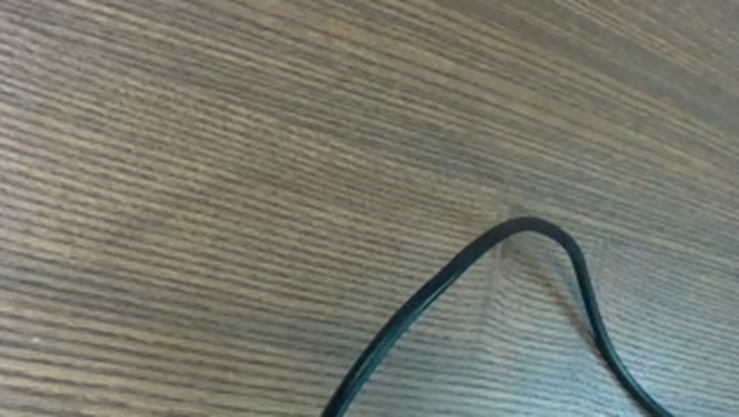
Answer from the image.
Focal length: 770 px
Depth-wise, of the surface at <278, 166> and the surface at <688, 368>, the nearer is the surface at <278, 166>.
Measured from the camera, the farther of the surface at <142, 48> and the surface at <467, 64> is the surface at <467, 64>.
Measured from the camera, the surface at <321, 389> is 180 mm away.
The camera sees the surface at <229, 123> at a depth of 177 mm.
The surface at <688, 368> and the surface at <229, 123> sit about 164 mm from each other.
The picture puts the surface at <215, 126> at a depth of 176 mm.
Measured in 3D, the distance from the surface at <142, 48> to the surface at <467, 64> is 84 mm.
